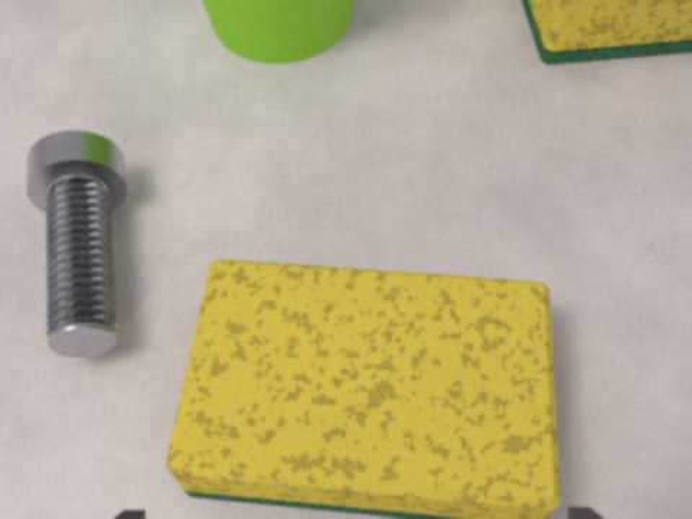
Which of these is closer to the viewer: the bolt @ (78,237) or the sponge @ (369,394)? I'd say the sponge.
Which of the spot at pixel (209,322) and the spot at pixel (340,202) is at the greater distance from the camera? The spot at pixel (340,202) is further.
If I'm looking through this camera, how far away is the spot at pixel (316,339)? Estimated at 0.20 m.
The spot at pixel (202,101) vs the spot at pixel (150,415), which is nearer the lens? I'd say the spot at pixel (150,415).
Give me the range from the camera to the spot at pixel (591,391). It's roughly 0.22 m from the lens.
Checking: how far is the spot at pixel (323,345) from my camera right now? About 0.20 m from the camera.
